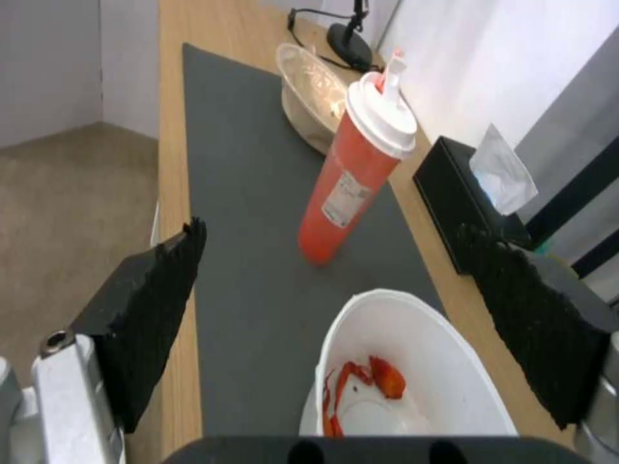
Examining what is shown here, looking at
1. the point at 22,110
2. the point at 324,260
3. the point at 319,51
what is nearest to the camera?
the point at 324,260

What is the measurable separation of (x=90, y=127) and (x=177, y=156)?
1171mm

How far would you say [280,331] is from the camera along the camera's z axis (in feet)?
1.248

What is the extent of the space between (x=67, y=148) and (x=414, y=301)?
1.425 meters

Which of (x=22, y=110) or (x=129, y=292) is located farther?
(x=22, y=110)

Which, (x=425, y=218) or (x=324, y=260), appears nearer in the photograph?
(x=324, y=260)

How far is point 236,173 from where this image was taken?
0.483m

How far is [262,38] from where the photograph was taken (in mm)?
740

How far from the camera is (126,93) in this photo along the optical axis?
4.329 feet

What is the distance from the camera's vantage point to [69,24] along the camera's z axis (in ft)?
3.501

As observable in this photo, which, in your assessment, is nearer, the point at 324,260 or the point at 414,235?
the point at 324,260

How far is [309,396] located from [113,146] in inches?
53.21

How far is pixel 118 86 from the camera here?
4.234ft

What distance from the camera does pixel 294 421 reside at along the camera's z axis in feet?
1.096

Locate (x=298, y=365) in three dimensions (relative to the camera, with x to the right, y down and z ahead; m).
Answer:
(-0.014, 0.119, 0.368)

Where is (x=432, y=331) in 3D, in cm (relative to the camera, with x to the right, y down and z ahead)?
(14.3, 8.9, 36.5)

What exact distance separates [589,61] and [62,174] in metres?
1.569

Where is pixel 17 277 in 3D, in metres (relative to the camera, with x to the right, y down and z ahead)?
(-0.900, 0.108, 0.953)

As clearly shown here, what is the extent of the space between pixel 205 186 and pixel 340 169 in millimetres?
202

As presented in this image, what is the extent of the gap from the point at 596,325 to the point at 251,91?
0.602 metres

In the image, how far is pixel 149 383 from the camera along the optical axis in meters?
0.086

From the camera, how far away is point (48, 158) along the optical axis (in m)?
1.179

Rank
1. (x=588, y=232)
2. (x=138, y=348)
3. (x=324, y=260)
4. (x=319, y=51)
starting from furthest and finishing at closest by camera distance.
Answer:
(x=588, y=232), (x=319, y=51), (x=324, y=260), (x=138, y=348)
